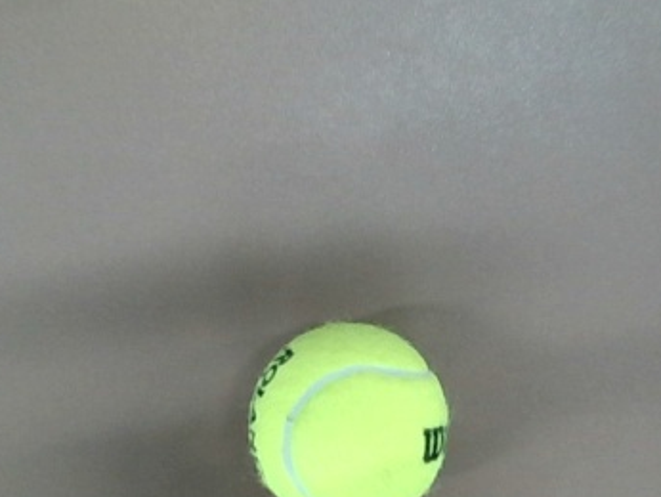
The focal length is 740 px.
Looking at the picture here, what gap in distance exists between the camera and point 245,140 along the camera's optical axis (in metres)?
0.27

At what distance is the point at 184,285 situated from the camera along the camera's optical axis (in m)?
0.28

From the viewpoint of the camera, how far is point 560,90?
0.26 m

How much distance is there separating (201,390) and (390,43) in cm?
14.6

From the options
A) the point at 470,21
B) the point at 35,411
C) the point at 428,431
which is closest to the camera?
the point at 428,431

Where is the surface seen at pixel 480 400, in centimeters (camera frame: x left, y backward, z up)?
(-5.7, -27.9, -5.8)

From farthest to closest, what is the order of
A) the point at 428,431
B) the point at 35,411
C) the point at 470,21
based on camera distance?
the point at 35,411, the point at 470,21, the point at 428,431

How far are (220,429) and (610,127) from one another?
0.603 feet

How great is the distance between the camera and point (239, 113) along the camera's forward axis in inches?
10.61

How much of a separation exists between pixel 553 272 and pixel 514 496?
3.51 inches

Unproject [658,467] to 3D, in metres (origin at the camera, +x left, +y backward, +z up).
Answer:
(-0.128, -0.279, -0.085)

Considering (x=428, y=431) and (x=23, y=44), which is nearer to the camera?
(x=428, y=431)

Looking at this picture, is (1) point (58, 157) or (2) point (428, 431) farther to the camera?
(1) point (58, 157)

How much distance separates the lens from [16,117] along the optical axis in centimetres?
27.3

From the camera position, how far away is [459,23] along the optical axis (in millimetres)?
263

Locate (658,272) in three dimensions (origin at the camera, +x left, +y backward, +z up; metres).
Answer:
(-0.122, -0.271, -0.009)

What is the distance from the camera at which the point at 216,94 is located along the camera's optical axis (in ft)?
0.88

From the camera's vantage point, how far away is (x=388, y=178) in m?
0.27

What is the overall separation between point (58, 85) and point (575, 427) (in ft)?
0.76

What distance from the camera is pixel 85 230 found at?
27.6 centimetres

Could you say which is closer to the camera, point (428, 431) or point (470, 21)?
point (428, 431)

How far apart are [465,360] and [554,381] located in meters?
0.04

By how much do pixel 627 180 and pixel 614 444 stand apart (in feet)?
0.33
